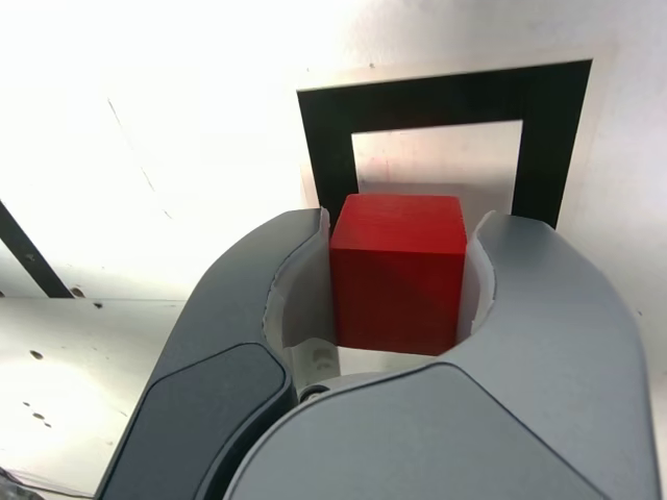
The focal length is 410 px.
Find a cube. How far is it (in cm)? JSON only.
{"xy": [397, 272], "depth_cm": 11.5}
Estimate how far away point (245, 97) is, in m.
0.155
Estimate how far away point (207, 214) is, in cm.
19.3
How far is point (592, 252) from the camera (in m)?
0.171
